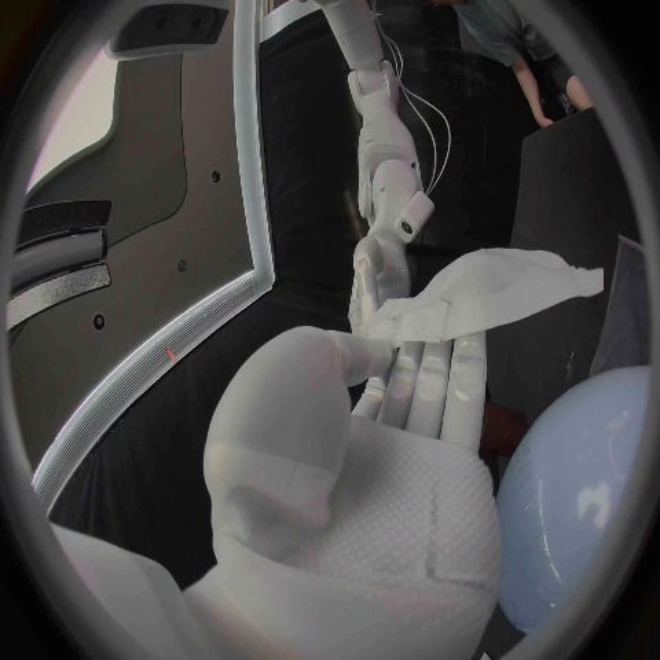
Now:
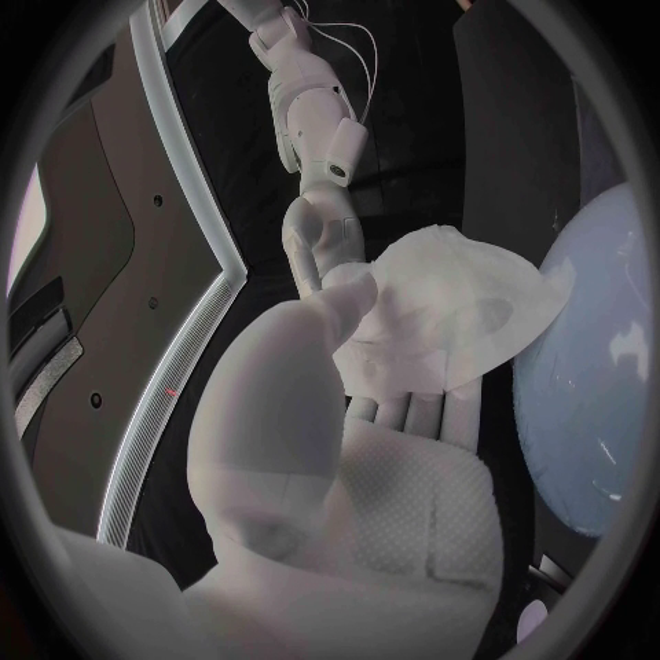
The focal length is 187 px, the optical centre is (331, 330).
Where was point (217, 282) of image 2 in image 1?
[246, 277]
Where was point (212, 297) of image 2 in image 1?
[236, 288]
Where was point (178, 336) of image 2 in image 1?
[194, 307]
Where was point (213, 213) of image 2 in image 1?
[261, 213]
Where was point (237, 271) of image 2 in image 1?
[265, 275]
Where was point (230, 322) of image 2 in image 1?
[245, 319]
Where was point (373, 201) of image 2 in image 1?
[412, 267]
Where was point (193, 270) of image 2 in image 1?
[227, 255]
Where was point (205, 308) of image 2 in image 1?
[227, 295]
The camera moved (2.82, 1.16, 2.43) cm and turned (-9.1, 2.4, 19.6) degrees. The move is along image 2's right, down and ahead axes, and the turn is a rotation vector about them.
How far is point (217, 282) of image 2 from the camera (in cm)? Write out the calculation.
In image 1: (246, 277)
Lens distortion: too large to triangulate
Depth ≈ 133.0 cm
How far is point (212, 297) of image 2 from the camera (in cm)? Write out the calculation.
In image 1: (236, 288)
Lens distortion: too large to triangulate
Depth ≈ 130.1 cm
